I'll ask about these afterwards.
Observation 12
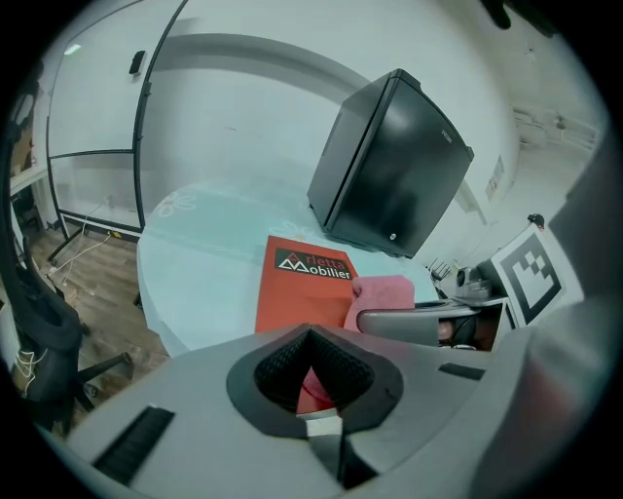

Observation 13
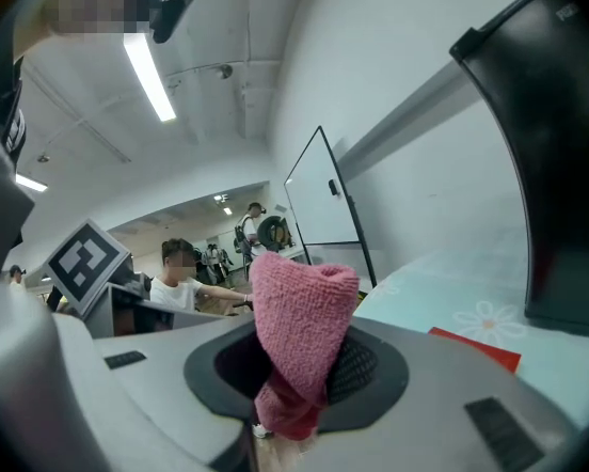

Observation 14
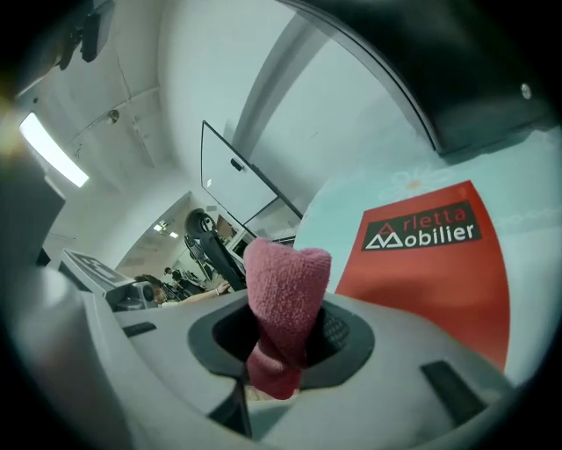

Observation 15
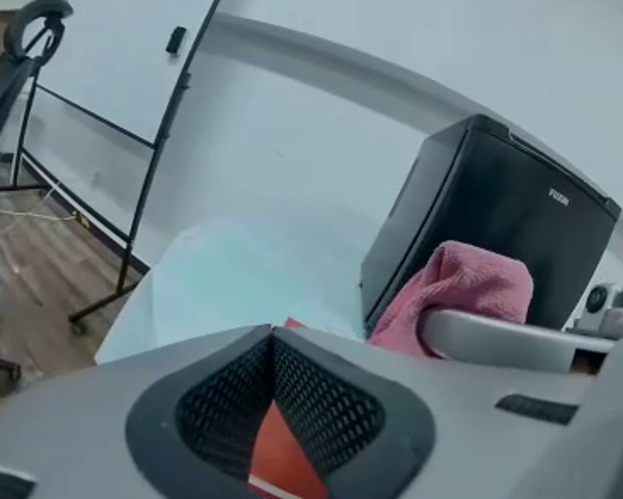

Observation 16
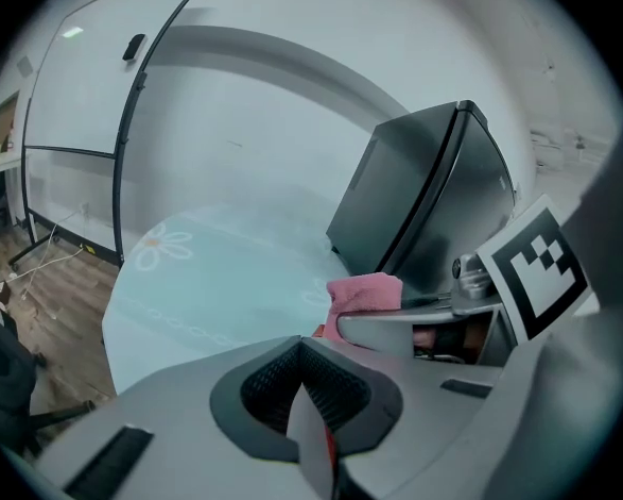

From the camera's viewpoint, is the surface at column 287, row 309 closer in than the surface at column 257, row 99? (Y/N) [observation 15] Y
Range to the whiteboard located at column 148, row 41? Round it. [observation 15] 69 centimetres
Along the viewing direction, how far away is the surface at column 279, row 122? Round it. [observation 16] 64 centimetres
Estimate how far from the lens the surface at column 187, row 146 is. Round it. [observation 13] 248 centimetres
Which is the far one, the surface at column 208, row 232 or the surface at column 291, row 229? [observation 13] the surface at column 208, row 232
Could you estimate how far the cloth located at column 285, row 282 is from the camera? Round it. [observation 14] 6 centimetres
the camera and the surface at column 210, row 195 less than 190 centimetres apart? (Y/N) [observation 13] N
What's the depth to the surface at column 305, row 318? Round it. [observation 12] 16 centimetres
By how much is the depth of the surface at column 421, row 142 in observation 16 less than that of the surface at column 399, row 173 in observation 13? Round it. 61 centimetres
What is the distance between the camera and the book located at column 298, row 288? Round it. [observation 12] 19 centimetres
